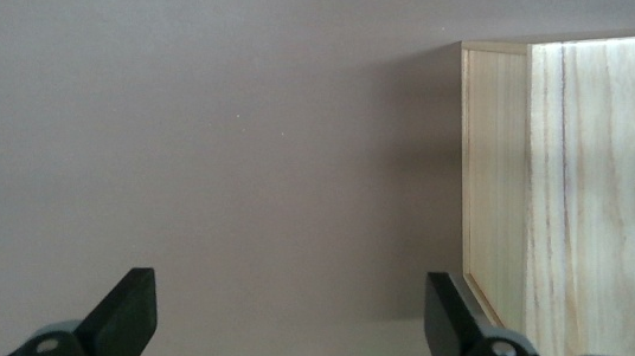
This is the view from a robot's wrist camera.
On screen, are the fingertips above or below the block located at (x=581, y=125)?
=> below
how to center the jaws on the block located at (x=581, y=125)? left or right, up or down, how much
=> 9.9 in to the right; 1.5 in up
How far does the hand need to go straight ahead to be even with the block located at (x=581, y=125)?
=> 10.3 in
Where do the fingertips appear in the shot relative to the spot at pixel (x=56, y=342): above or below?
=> above
